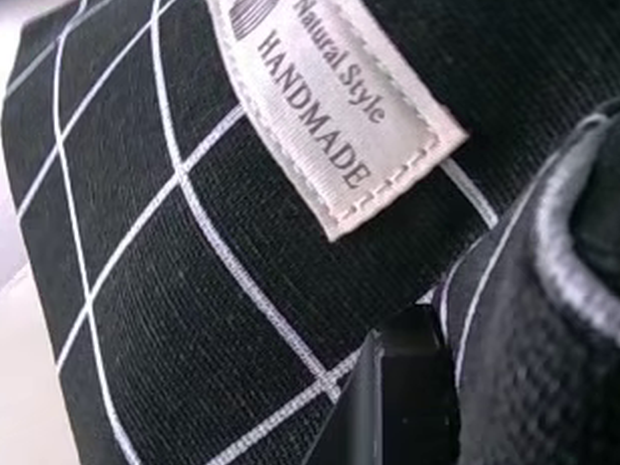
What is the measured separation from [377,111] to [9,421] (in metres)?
0.129

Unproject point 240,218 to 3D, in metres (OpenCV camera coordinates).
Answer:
(-0.010, -0.002, 0.115)

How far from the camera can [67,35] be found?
0.571ft

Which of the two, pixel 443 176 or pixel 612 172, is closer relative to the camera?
pixel 612 172

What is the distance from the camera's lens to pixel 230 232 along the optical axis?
116mm

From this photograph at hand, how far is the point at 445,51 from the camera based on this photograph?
0.103 metres

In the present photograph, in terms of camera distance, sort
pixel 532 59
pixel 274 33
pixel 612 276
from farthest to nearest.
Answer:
1. pixel 274 33
2. pixel 532 59
3. pixel 612 276

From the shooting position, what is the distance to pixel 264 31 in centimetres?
12.5

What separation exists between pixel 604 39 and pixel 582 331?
56 millimetres

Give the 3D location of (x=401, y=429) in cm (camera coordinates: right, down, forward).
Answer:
(0.7, 1.6, 6.3)

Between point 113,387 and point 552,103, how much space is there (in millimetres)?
81

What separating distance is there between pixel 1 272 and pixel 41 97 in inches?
3.55

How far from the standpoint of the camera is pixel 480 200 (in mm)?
97

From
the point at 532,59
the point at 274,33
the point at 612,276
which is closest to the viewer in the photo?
the point at 612,276

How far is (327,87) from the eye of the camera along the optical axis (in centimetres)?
11.3

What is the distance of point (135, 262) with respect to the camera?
0.430 ft

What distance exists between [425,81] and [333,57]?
1.6cm

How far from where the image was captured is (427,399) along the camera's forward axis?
0.213 feet

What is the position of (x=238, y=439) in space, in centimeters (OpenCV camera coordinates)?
(-1.0, 2.9, 11.1)

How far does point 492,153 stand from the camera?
9.7 cm

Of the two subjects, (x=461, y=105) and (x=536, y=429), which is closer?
(x=536, y=429)

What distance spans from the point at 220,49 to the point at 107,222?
1.42 inches

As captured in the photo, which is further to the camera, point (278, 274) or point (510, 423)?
point (278, 274)
